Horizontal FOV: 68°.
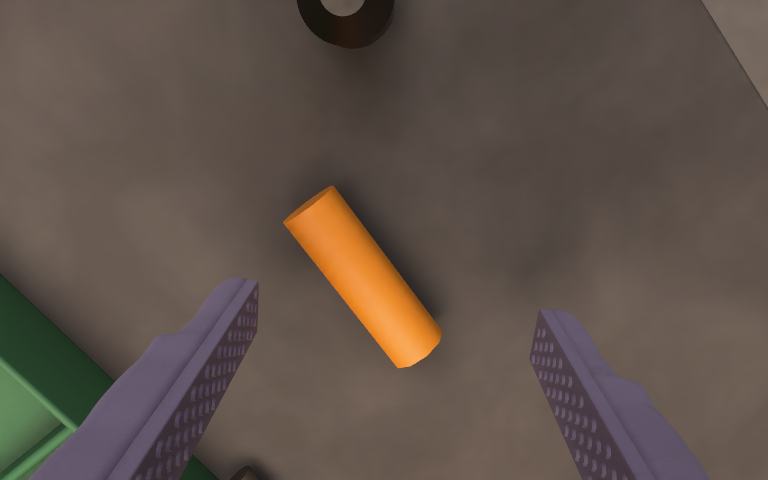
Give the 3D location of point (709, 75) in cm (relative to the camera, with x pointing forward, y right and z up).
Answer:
(17.1, 9.8, 5.0)

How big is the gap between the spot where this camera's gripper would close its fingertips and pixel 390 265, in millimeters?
20

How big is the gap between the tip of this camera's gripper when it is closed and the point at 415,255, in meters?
0.031

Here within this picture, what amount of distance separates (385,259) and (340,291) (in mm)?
17

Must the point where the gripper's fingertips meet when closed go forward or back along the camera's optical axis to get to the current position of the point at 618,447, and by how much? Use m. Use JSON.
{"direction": "back", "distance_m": 0.062}

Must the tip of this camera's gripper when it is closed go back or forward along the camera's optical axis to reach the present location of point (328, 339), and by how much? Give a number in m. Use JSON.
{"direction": "forward", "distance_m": 0.034}

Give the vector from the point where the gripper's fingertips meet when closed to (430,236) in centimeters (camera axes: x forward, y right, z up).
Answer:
(2.2, 1.2, 2.5)

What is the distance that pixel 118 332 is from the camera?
0.202 metres

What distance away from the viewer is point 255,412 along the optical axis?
21.0 centimetres

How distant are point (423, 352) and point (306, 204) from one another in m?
0.060

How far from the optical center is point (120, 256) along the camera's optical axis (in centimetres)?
19.3

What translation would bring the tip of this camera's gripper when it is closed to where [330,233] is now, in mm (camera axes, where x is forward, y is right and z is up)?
(2, -20, 26)

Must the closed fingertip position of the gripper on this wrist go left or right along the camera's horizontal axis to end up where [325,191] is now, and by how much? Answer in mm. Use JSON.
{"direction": "left", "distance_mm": 22}

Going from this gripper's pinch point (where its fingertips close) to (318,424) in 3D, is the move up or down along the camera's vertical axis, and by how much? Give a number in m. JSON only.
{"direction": "down", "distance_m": 0.045}

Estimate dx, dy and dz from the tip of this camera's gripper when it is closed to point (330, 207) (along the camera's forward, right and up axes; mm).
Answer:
(2, -20, 33)

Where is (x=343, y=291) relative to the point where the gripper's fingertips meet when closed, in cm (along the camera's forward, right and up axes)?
(1.0, -1.6, 0.8)

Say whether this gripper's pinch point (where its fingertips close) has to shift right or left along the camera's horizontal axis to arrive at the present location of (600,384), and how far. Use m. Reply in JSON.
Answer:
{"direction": "right", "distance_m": 0.044}

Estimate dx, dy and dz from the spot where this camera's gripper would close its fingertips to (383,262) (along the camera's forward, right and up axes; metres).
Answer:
(0.011, -0.004, 0.017)

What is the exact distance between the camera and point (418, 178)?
0.183 meters

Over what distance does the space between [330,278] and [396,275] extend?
0.021 meters
